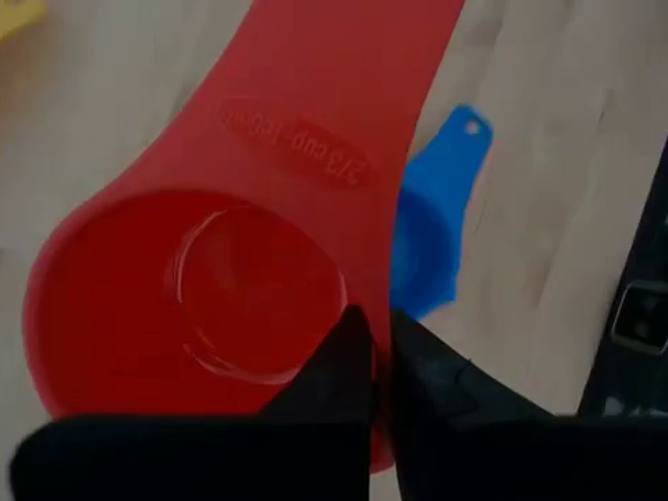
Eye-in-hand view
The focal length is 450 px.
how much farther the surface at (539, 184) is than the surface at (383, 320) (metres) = 0.226
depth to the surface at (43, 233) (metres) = 0.278
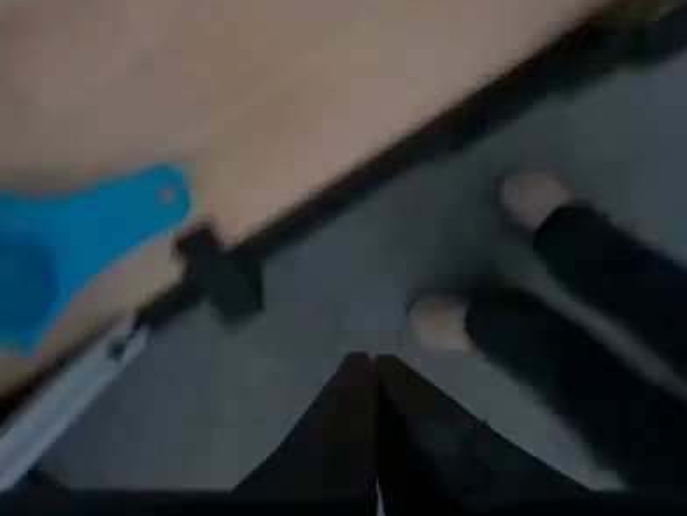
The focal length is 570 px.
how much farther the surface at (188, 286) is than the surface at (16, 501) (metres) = 0.286
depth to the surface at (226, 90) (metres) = 0.290
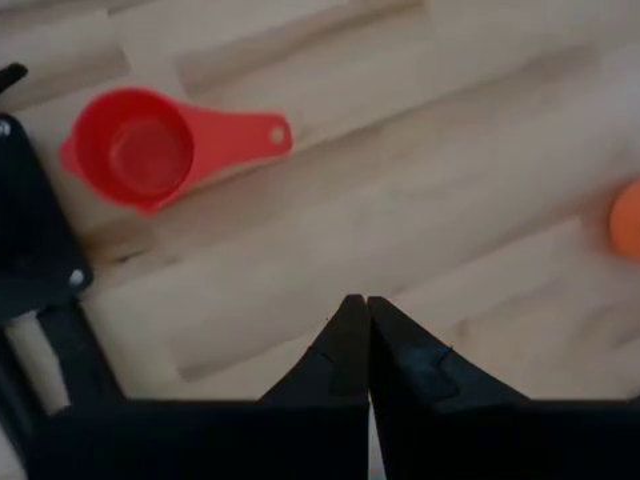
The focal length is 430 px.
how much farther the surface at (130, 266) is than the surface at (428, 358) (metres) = 0.255
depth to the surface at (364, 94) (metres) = 0.342
